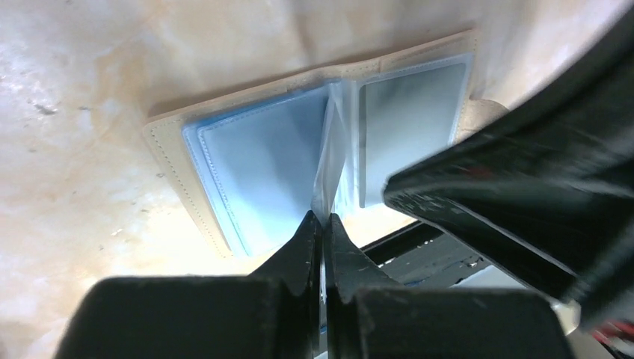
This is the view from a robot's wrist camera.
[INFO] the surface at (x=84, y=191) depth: 135 mm
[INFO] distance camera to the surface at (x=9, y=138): 112 mm
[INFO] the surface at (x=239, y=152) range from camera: 147 mm
